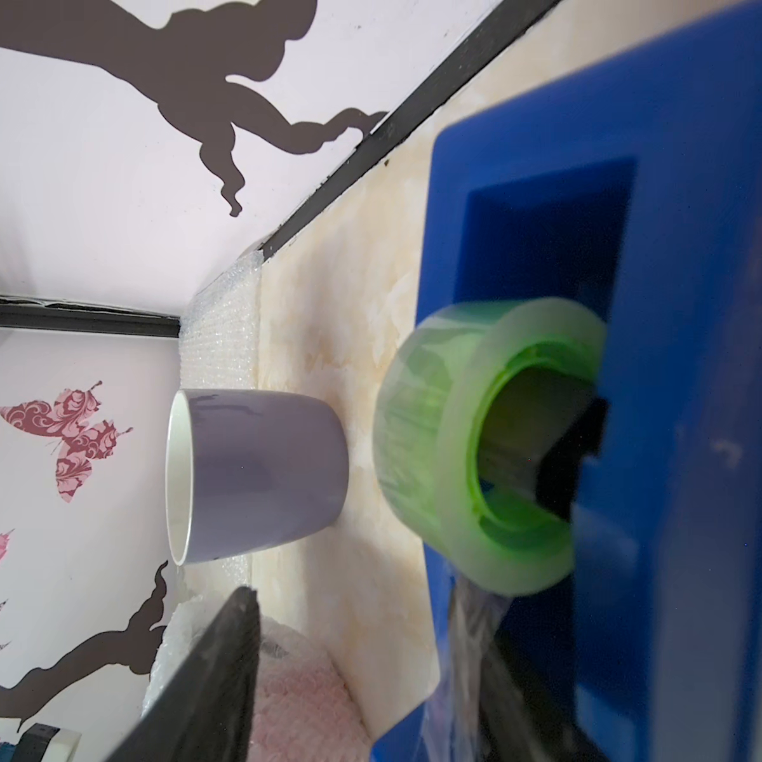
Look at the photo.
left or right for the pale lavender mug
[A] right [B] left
B
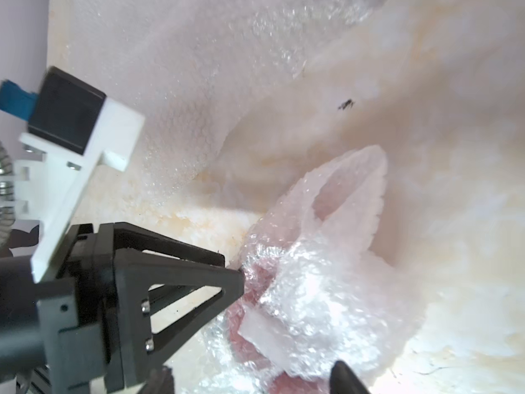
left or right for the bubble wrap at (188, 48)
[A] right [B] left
B
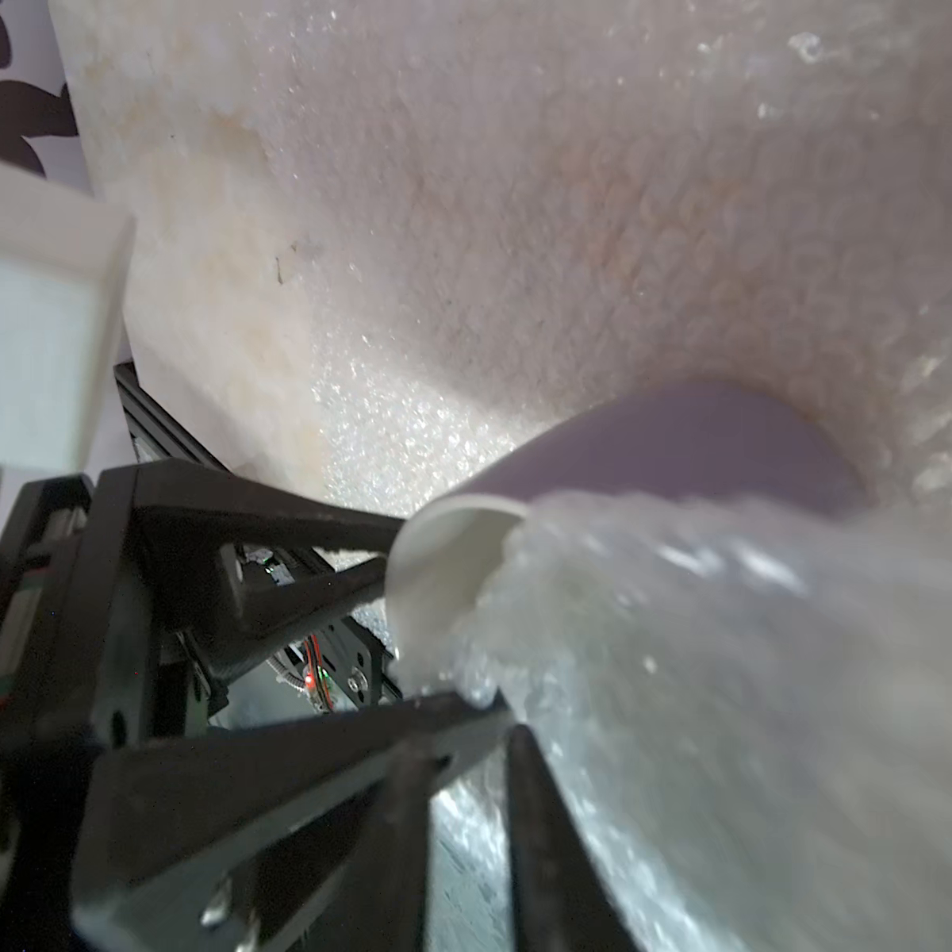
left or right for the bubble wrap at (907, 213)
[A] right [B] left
A
